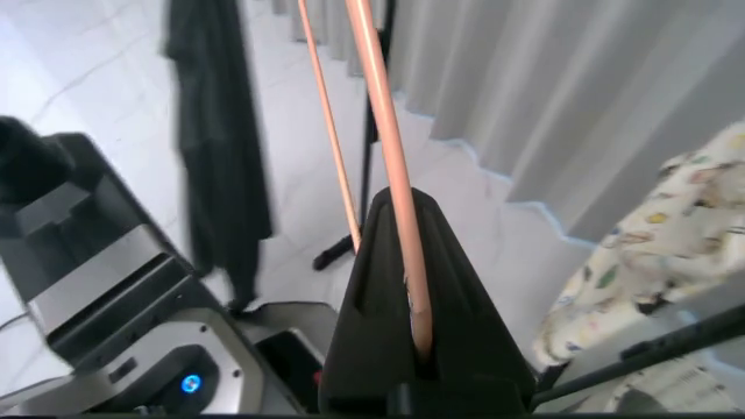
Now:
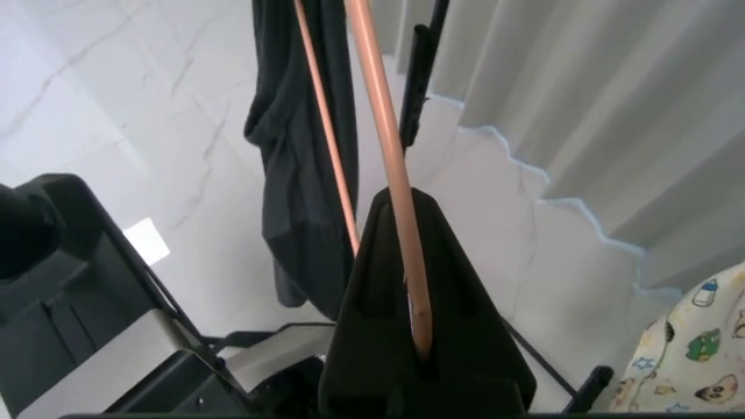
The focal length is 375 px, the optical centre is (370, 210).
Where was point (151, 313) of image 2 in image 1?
[140, 227]
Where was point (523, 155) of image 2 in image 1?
[488, 164]
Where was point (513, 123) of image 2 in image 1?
[478, 136]
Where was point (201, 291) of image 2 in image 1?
hidden
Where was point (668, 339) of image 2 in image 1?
[585, 278]
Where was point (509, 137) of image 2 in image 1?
[476, 149]
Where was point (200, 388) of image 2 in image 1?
[179, 286]
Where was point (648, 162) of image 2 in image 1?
[593, 161]
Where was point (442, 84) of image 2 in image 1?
[414, 101]
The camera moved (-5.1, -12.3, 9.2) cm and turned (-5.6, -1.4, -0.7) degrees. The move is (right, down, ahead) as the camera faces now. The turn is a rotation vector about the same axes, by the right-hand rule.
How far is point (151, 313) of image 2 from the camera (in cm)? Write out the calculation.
Match in image 1: (140, 227)
Lens distortion: small
Corrected for the turn = (140, 227) rotated by (5.6, 1.4, 0.7) degrees = (152, 188)
Shift in y = 188 - 313 = -125 px
Pixels from centre = 188 - 210 = -22 px
Depth = (focal length * move down - pixels from centre * move ahead) / shift = (375 * (-12.3) - (-22) * 9.2) / (-125) = (-4612.5 - (-202.4)) / (-125) = -4410.1 / (-125) = 35.3 cm
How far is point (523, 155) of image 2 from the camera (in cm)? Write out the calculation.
Match in image 1: (488, 164)
Lens distortion: small
Corrected for the turn = (488, 164) rotated by (5.6, 1.4, 0.7) degrees = (501, 127)
Shift in y = 127 - 155 = -28 px
Pixels from centre = 127 - 210 = -83 px
Depth = (focal length * move down - pixels from centre * move ahead) / shift = (375 * (-12.3) - (-83) * 9.2) / (-28) = (-4612.5 - (-763.6)) / (-28) = -3848.9 / (-28) = 137.5 cm
